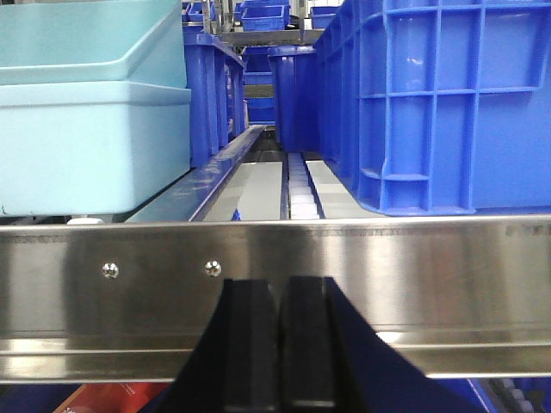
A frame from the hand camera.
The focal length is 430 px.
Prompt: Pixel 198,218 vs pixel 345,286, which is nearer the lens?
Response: Closer: pixel 345,286

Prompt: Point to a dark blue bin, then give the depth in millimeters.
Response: 448,103, 276 mm

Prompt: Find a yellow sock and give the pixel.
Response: I can't spot any yellow sock.

